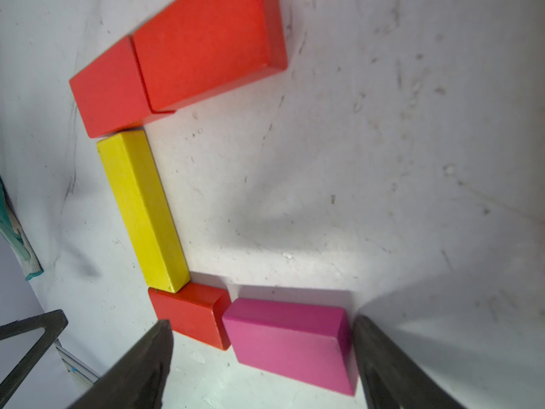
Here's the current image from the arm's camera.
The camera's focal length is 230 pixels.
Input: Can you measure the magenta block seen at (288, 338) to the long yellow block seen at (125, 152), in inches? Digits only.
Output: 4.5
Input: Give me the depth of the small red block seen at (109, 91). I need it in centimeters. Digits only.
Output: 10.8
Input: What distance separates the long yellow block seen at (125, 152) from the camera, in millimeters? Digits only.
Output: 118
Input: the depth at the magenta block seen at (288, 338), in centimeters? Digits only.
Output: 9.9
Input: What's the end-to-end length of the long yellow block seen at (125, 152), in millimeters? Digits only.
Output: 88
